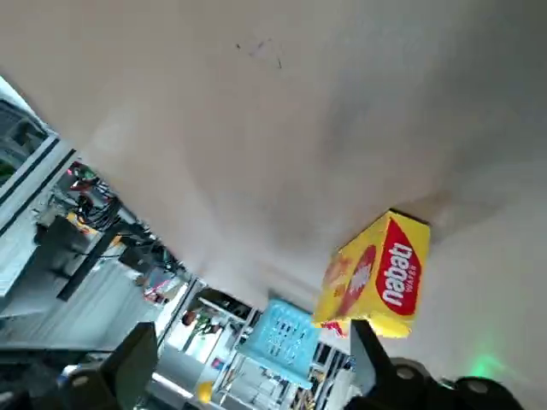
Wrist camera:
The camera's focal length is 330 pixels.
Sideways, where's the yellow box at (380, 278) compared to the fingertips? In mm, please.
It's 88 mm to the right.
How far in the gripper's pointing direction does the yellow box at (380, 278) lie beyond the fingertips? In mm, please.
About 92 mm, forward only.
